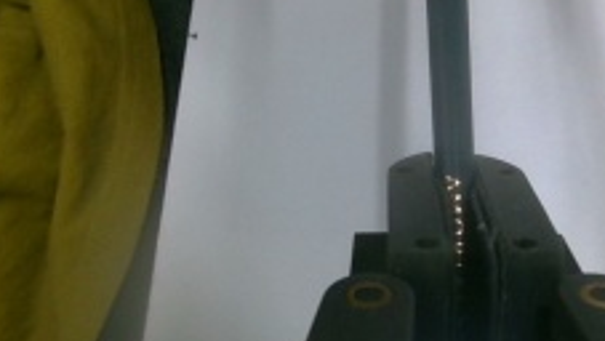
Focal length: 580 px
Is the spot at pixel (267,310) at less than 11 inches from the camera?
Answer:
yes
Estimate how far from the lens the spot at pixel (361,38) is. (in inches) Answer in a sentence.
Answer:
The estimated depth of the spot at pixel (361,38) from the camera is 7.0 inches.
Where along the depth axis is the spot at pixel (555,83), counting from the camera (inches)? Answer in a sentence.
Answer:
The spot at pixel (555,83) has a depth from the camera of 6.3 inches.
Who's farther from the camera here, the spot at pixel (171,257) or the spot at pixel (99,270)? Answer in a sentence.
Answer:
In this photo, of the spot at pixel (171,257) and the spot at pixel (99,270), the more distant one is the spot at pixel (99,270).
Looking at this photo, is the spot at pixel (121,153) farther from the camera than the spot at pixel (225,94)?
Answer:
yes
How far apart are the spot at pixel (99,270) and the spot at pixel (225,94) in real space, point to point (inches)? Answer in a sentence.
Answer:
The direct distance between the spot at pixel (99,270) and the spot at pixel (225,94) works out to 4.4 inches.
